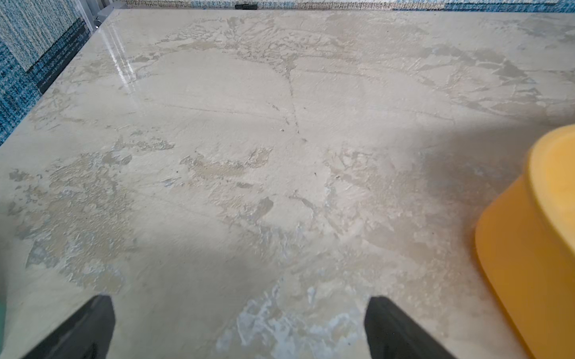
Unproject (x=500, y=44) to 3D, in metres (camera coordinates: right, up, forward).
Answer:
(0.220, 0.135, 0.313)

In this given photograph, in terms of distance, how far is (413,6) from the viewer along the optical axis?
0.377 metres

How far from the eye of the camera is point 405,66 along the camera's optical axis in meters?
0.284

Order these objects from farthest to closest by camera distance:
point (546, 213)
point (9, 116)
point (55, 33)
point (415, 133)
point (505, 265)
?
point (55, 33)
point (9, 116)
point (415, 133)
point (505, 265)
point (546, 213)

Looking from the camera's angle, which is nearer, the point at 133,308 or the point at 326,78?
the point at 133,308

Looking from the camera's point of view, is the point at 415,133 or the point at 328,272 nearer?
the point at 328,272

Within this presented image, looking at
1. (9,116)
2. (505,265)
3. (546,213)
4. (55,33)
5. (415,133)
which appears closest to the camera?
(546,213)

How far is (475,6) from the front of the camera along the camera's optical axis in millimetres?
378

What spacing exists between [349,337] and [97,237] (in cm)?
16.4

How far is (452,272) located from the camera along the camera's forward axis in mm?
178

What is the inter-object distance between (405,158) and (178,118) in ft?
0.625

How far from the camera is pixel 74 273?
5.95 inches

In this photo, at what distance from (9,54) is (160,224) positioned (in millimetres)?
304

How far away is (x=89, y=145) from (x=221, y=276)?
0.516 ft

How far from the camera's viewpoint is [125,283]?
0.152 meters

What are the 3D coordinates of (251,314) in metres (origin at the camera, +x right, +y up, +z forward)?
(-0.022, -0.071, 0.155)

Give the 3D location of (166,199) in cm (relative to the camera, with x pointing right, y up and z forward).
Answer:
(-8.9, -1.4, 18.5)

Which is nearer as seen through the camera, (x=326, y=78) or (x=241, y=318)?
(x=241, y=318)

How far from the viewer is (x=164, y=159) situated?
0.662 feet

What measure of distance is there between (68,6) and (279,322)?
0.473m

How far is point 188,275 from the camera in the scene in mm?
160

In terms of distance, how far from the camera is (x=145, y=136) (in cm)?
21.3

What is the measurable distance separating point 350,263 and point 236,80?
0.185 meters
